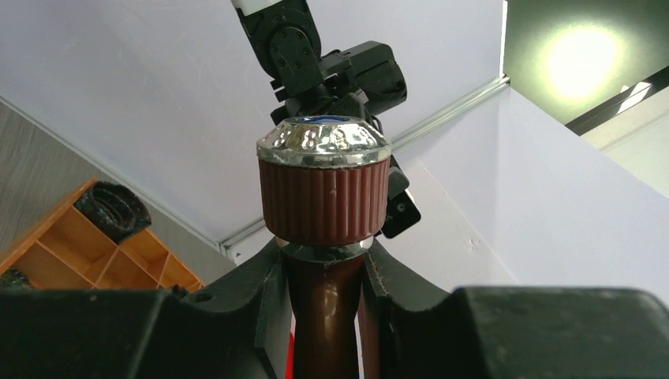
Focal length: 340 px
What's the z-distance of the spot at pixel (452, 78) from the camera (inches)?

36 in

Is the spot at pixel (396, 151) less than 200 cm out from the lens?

yes

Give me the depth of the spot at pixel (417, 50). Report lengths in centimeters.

80 cm

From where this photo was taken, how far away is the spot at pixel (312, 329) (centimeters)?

10 cm

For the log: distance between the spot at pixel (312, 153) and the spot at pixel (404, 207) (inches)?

10 in

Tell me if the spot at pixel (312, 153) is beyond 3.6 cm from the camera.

yes

